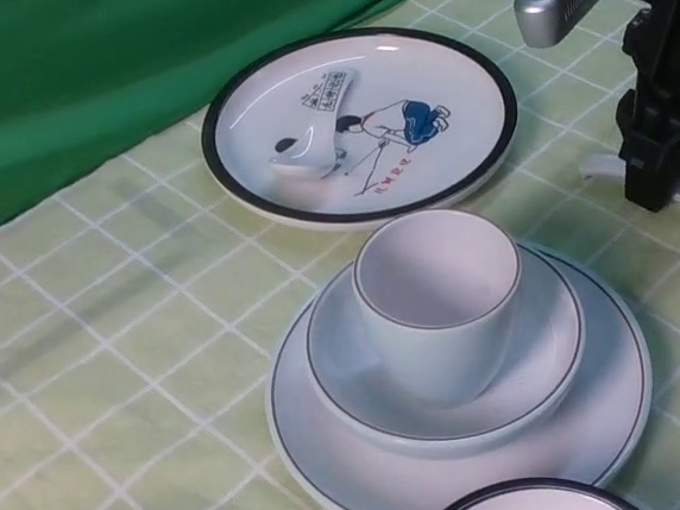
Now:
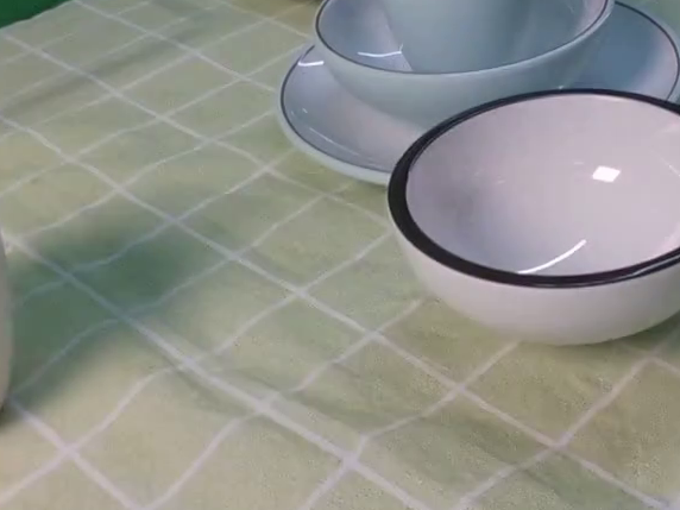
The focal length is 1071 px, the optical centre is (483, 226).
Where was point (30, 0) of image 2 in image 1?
[11, 203]
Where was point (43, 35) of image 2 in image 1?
[27, 249]
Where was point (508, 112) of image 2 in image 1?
[489, 505]
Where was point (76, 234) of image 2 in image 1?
out of view
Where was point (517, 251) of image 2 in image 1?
out of view
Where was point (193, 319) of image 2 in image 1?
out of view
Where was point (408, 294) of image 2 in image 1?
out of view
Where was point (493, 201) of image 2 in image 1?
out of view
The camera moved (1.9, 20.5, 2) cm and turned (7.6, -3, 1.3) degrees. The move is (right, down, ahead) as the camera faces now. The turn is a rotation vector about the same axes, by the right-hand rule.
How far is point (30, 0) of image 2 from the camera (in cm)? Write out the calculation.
In image 1: (11, 203)
Lens distortion: small
With the camera's turn undone = (11, 203) rotated by (-7.6, 3, -1.3) degrees = (75, 355)
Disparity in y = 355 - 0 = 355 px
Pixels from centre = 355 - 226 = 129 px
Depth = (focal length * move down - pixels from centre * move ahead) / disparity = (1071 * 20.5 - 129 * 2) / 355 = (21955.5 - 258) / 355 = 21697.5 / 355 = 61.1 cm
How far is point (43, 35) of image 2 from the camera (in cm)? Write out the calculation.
In image 1: (27, 249)
Lens distortion: small
With the camera's turn undone = (27, 249) rotated by (-7.6, 3, -1.3) degrees = (89, 400)
Disparity in y = 400 - 35 = 365 px
Pixels from centre = 400 - 226 = 174 px
Depth = (focal length * move down - pixels from centre * move ahead) / disparity = (1071 * 20.5 - 174 * 2) / 365 = (21955.5 - 348) / 365 = 21607.5 / 365 = 59.2 cm
